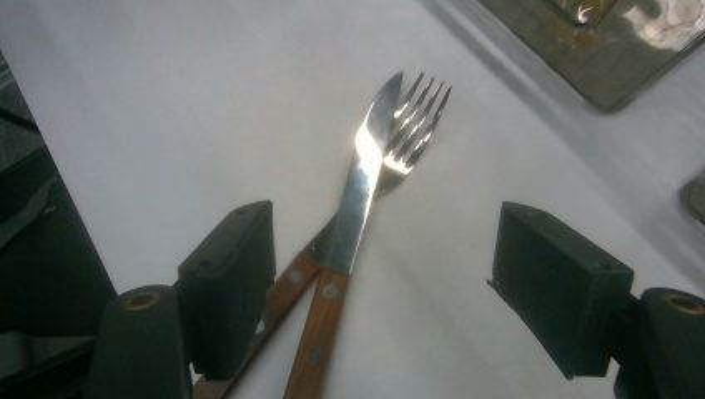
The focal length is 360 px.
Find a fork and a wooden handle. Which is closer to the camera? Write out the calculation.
Fork: at (413, 133), depth ≈ 18.7 cm
Wooden handle: at (306, 378), depth ≈ 15.4 cm
Comparison: 15.4 < 18.7
Closer: wooden handle
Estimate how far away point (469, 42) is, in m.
0.20
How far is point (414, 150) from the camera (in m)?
0.18
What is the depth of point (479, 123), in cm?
18.6
